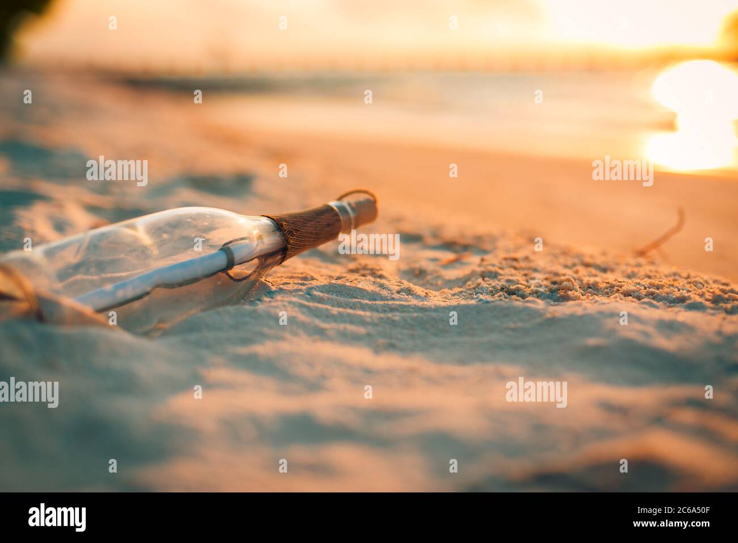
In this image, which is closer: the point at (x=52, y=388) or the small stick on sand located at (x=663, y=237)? The point at (x=52, y=388).
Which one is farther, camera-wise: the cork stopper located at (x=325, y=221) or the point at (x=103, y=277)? The cork stopper located at (x=325, y=221).
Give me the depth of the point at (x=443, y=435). About 26.0 cm.
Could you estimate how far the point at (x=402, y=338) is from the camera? About 32.0 cm.
